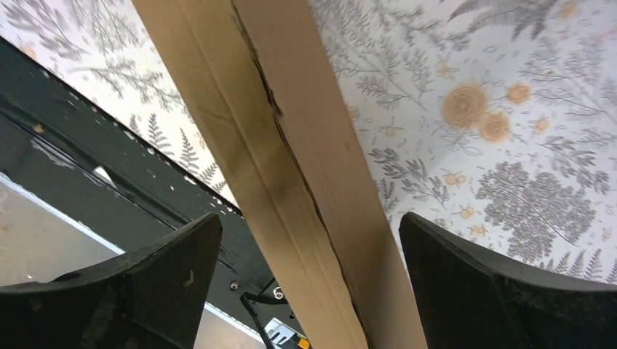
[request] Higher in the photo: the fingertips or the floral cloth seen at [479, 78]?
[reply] the floral cloth seen at [479, 78]
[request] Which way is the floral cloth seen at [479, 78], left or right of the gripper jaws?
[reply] right
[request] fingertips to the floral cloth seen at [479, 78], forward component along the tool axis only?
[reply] 7.5 in
